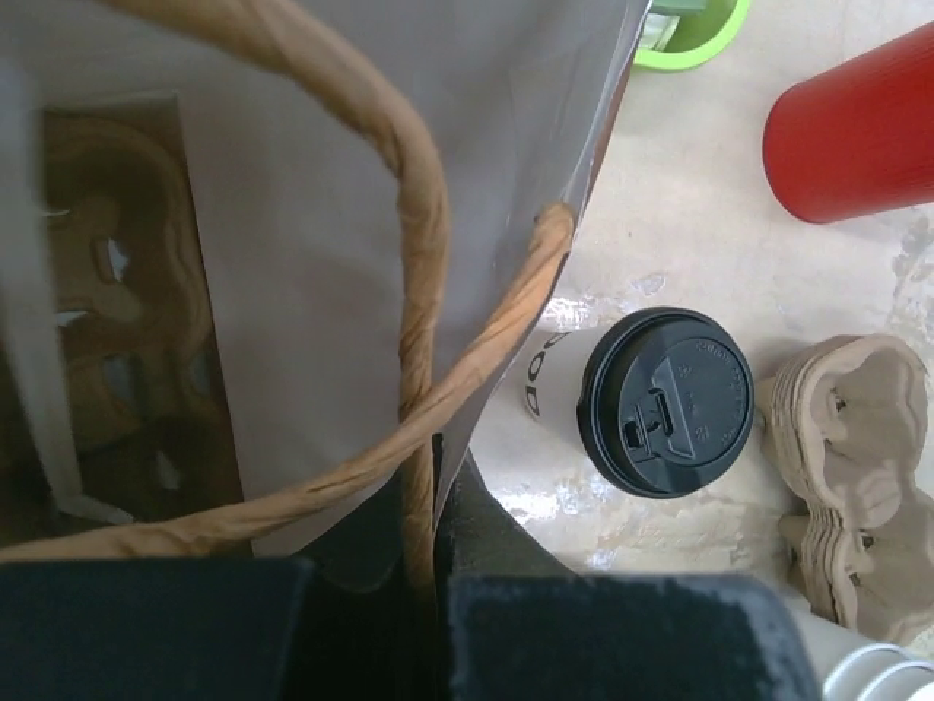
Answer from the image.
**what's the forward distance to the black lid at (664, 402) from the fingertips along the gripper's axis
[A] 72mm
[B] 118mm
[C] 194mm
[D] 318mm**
A

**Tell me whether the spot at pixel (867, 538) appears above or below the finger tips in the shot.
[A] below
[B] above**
A

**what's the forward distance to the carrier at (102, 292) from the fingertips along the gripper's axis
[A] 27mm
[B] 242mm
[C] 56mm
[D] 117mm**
D

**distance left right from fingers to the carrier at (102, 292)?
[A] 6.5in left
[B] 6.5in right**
A

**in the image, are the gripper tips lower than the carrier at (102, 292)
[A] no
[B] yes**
B

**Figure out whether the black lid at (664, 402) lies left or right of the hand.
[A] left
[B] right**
B

